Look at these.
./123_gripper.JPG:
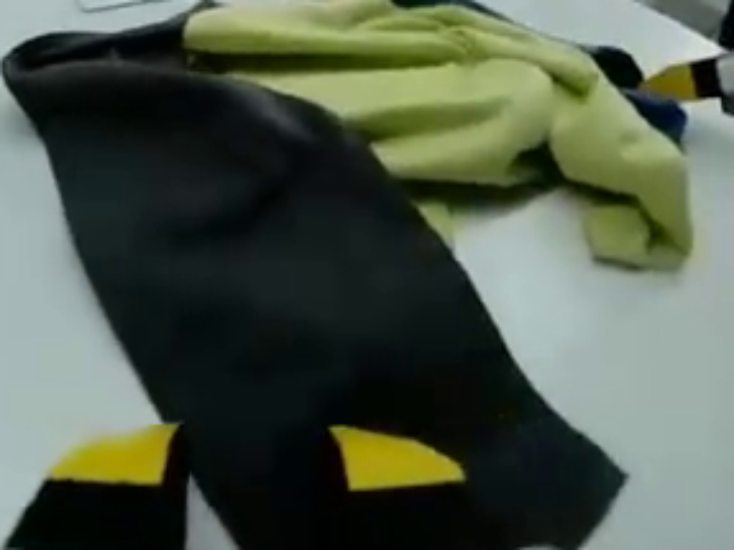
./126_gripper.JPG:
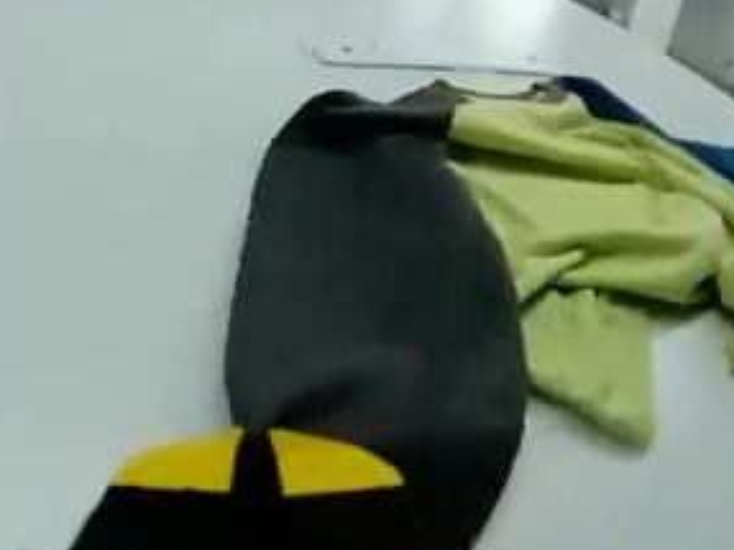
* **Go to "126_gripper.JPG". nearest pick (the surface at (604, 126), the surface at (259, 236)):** The surface at (259, 236).
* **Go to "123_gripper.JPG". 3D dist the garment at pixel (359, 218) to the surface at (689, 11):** 259cm.
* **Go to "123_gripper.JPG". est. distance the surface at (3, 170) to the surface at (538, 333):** 22cm.
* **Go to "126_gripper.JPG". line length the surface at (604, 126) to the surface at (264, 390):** 38cm.
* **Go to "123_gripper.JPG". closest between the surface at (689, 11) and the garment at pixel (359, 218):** The garment at pixel (359, 218).
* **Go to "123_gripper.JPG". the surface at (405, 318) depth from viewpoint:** 16cm.
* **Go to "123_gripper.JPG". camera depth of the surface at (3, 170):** 19cm.
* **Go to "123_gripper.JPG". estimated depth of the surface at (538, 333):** 17cm.
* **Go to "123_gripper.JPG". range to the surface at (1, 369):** 13cm.
